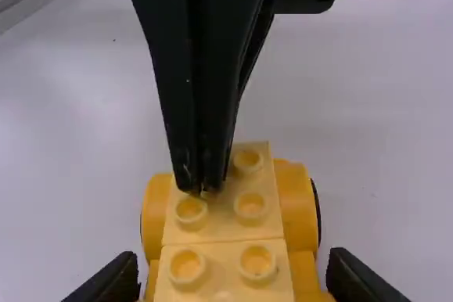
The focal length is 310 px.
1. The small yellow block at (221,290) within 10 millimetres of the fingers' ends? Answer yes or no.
No
